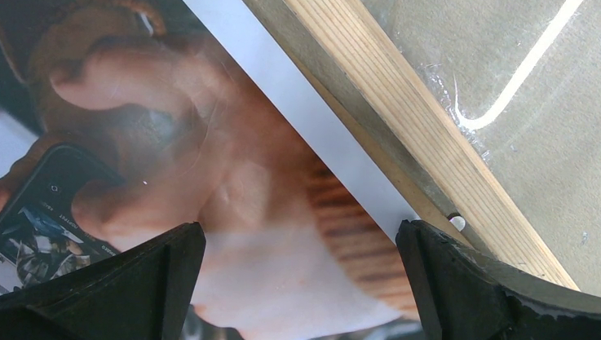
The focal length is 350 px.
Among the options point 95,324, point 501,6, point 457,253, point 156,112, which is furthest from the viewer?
point 156,112

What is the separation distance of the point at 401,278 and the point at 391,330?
32mm

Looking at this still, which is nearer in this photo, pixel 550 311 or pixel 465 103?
pixel 550 311

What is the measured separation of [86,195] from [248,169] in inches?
2.90

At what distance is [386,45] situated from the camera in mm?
117

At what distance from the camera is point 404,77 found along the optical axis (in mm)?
115

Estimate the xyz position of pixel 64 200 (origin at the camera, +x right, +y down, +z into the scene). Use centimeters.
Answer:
(-10.4, 1.3, 16.0)

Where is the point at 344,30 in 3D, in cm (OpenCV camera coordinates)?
(1.4, -4.5, 11.2)

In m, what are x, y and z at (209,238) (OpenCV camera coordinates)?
(-0.041, 0.031, 0.162)

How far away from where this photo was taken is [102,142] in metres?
0.150

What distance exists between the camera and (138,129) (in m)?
0.147

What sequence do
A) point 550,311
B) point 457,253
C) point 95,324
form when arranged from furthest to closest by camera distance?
point 457,253, point 95,324, point 550,311

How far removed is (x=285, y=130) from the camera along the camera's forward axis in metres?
0.143

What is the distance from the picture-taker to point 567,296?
6.8 centimetres

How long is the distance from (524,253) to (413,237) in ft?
0.147

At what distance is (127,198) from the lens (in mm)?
158

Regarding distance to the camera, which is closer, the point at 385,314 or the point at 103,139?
the point at 103,139

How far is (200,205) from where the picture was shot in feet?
0.515

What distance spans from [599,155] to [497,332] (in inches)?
4.43

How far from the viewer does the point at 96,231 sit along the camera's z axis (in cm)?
16.5

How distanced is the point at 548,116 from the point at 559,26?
1.33 inches

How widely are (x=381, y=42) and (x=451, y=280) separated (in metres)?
0.078

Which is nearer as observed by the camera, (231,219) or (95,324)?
(95,324)
